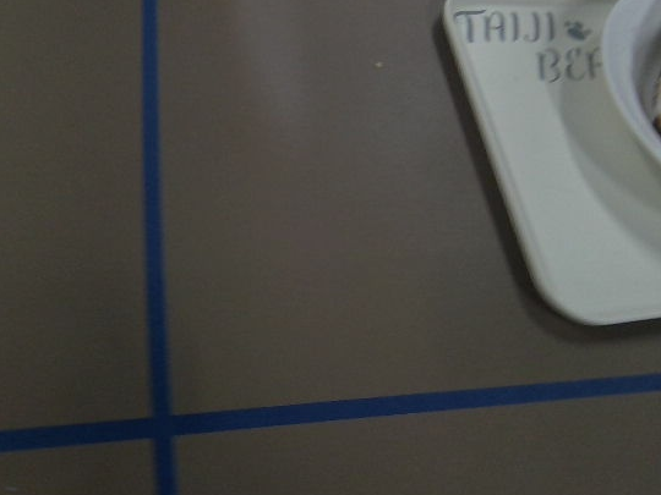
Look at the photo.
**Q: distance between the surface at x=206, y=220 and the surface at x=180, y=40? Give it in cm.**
About 13.2 centimetres

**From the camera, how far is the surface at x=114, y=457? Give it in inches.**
About 10.8 inches

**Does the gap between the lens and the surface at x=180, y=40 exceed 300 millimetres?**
Yep

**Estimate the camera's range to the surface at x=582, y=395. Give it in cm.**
About 32.6 centimetres

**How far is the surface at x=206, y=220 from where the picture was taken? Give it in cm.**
About 33.0 centimetres

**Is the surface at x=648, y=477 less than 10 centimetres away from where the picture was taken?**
Nope

